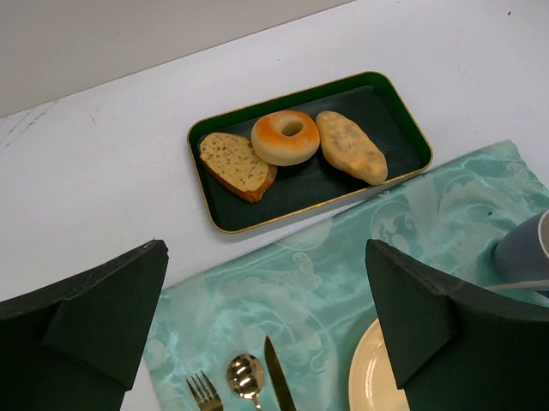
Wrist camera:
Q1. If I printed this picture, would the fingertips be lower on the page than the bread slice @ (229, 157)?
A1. yes

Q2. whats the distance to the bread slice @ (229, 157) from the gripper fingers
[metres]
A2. 0.326 m

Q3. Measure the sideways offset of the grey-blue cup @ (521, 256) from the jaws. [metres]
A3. 0.268 m right

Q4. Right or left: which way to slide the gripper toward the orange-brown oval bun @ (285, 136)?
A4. right

